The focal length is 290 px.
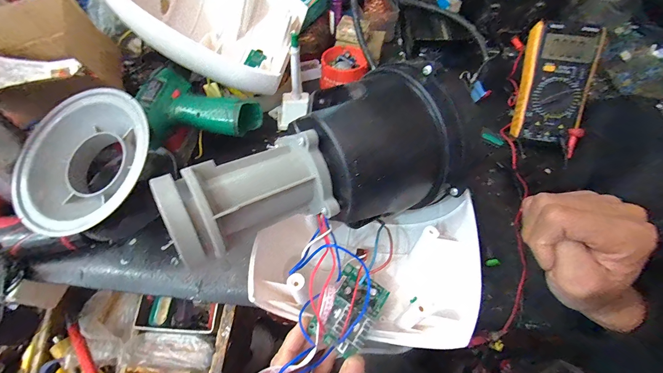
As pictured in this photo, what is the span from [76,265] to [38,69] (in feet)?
0.867

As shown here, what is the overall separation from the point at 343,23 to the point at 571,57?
1.143 ft

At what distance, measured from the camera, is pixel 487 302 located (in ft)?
1.035

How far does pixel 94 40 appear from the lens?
352mm

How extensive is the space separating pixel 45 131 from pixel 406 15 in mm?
562

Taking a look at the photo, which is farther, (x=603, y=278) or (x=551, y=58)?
(x=551, y=58)

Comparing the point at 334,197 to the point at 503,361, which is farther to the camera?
the point at 503,361

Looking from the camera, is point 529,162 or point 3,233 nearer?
point 3,233

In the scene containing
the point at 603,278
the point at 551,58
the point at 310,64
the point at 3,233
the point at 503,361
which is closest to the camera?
the point at 603,278

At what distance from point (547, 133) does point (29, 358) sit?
77.8cm

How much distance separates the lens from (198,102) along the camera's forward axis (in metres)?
0.363

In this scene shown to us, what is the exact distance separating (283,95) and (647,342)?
55.2cm

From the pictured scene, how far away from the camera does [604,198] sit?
8.97 inches

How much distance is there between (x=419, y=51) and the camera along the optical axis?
21.95 inches

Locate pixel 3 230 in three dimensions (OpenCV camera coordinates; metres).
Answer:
(-0.357, 0.048, 0.313)

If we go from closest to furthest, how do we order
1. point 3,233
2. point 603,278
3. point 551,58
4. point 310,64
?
point 603,278
point 3,233
point 551,58
point 310,64

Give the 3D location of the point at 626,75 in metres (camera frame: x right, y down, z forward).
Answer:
(0.422, -0.160, 0.412)

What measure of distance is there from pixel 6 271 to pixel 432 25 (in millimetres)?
678

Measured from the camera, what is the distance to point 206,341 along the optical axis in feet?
1.243

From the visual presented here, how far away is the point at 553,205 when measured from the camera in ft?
0.695

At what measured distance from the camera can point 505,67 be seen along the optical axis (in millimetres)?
516

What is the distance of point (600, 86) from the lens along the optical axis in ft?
1.518

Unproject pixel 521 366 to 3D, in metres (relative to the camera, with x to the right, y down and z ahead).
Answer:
(0.427, 0.404, 0.646)
